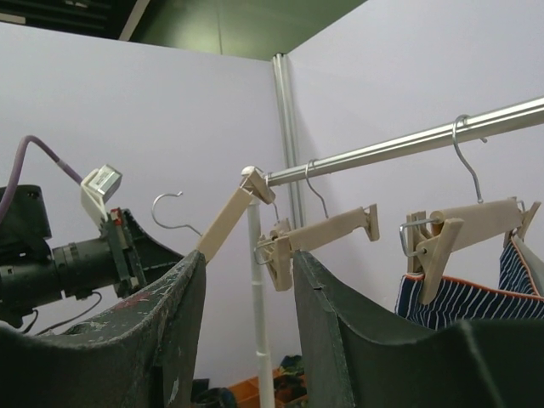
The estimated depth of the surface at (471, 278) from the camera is 693 millimeters.
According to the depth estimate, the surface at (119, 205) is 817 millimeters from the camera.
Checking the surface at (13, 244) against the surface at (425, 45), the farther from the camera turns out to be the surface at (425, 45).
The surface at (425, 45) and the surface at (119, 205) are 725 millimeters apart.
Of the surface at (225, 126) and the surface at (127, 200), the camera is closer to the surface at (127, 200).
